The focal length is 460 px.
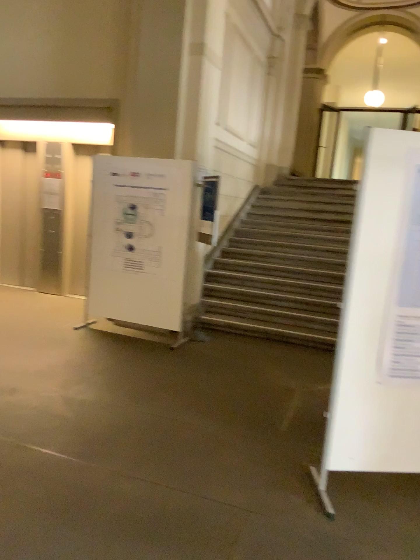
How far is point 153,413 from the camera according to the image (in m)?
3.29

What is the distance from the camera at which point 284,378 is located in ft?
13.8

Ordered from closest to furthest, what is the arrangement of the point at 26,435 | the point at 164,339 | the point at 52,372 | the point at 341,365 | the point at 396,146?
the point at 396,146, the point at 341,365, the point at 26,435, the point at 52,372, the point at 164,339

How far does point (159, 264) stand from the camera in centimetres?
494

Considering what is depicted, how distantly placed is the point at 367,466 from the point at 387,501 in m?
0.21

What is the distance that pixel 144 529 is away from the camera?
2137 mm

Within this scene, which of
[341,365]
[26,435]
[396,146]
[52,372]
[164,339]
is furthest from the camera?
[164,339]

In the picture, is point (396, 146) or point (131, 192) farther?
point (131, 192)

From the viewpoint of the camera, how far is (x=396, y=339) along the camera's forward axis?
2.42 metres

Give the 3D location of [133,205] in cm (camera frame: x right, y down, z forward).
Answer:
(-83, -78, 498)

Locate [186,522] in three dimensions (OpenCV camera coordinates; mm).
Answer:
(-119, 1164, 2205)

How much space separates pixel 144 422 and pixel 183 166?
264cm

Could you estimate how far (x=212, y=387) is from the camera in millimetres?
3854

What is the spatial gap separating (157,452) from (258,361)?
2.03 m

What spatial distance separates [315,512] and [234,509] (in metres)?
0.41

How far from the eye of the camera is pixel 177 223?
4793 millimetres

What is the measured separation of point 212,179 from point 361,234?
2.81m

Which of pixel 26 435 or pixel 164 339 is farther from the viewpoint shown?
pixel 164 339

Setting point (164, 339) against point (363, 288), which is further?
point (164, 339)

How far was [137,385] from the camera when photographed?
3756 millimetres

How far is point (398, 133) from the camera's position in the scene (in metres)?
2.28

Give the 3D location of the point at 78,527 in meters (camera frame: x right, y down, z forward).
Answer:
(-0.60, 1.13, 2.11)

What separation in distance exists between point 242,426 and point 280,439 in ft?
0.92
